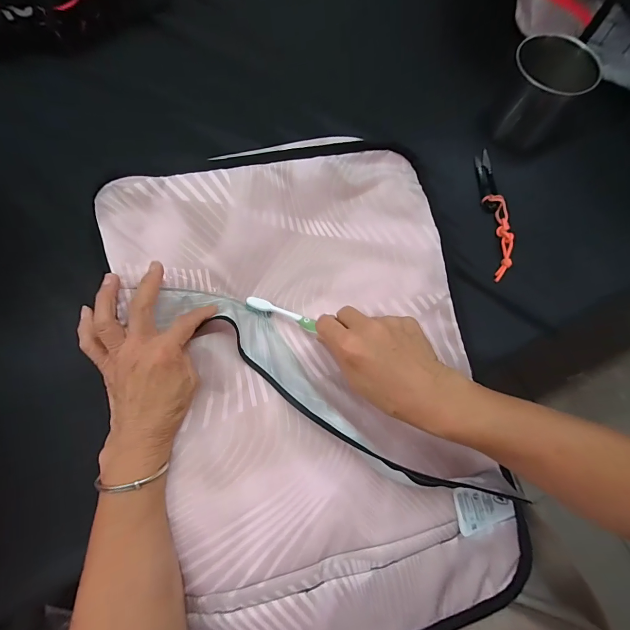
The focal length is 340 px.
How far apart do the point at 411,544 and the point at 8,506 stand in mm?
457

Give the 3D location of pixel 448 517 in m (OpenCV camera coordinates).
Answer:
(0.127, 0.192, 0.321)

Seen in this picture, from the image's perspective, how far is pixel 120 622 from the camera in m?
0.236

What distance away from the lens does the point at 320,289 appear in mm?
381

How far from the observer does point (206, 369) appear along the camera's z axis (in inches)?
13.99

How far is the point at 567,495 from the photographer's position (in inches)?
10.48

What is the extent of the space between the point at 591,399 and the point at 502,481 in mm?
1099

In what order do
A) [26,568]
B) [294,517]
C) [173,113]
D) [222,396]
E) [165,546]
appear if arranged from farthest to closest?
[173,113], [26,568], [222,396], [294,517], [165,546]

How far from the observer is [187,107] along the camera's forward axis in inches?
20.37

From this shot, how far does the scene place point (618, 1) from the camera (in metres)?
0.445

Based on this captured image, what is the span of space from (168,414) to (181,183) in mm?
236

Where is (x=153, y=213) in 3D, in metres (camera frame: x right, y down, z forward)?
(-0.168, -0.106, 0.354)

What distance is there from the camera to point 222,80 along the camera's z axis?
53.0 cm

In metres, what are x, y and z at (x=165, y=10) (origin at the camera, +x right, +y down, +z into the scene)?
(-0.239, -0.487, 0.543)

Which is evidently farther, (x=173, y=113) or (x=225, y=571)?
(x=173, y=113)

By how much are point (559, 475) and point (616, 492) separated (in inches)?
1.42

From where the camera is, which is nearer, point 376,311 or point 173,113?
point 376,311

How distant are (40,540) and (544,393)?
1.327m

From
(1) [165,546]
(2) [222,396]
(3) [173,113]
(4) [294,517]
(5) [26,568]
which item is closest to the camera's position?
(1) [165,546]

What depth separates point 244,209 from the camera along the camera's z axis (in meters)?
0.373

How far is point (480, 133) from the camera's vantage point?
510 mm

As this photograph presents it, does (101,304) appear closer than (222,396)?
Yes

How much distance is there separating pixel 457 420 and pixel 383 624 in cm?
19.9
